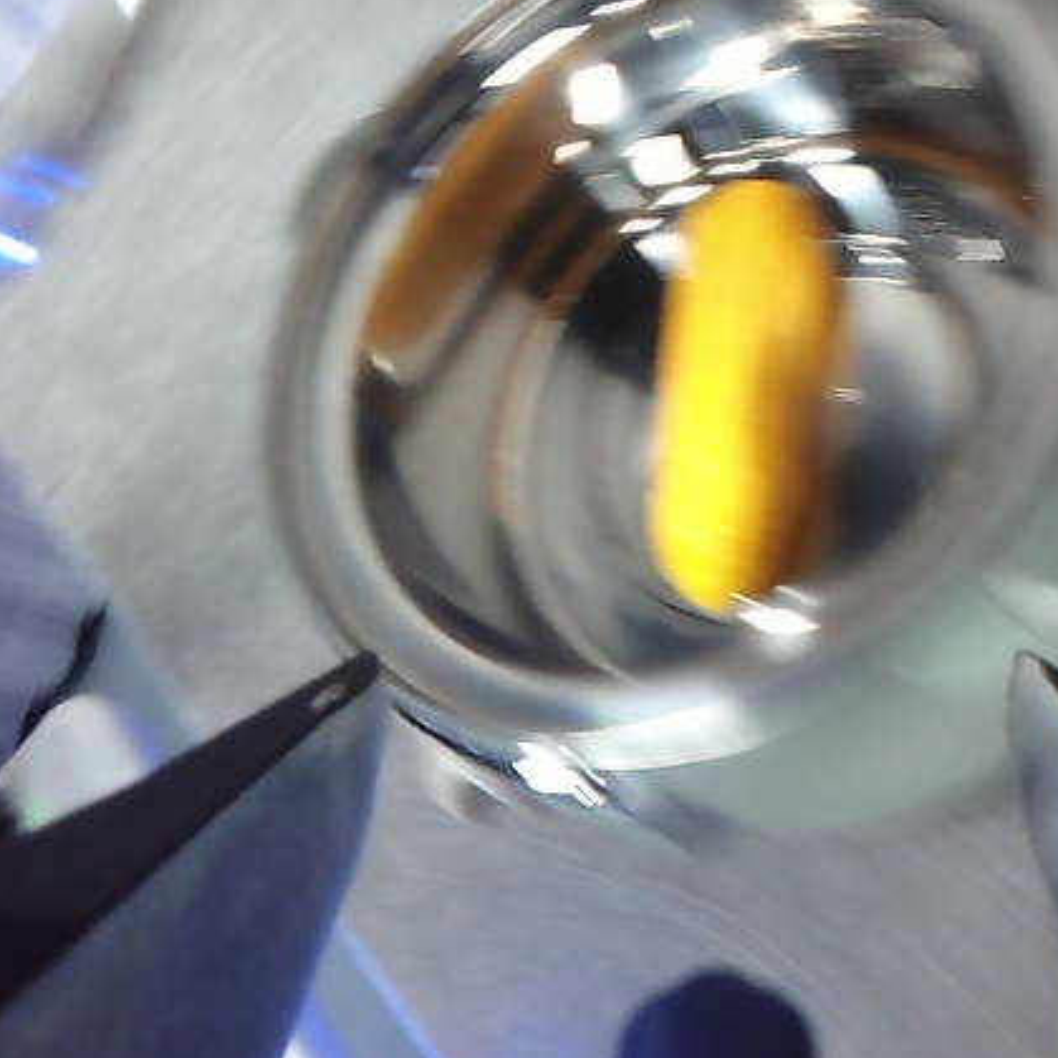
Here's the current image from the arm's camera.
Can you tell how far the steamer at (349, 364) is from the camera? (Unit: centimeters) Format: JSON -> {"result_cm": 32.4}
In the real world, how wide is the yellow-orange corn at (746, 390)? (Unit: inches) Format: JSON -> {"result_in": 2.0}
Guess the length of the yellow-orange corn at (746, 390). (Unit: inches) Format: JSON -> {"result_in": 5.1}
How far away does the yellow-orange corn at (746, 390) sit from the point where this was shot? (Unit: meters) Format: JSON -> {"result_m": 0.312}
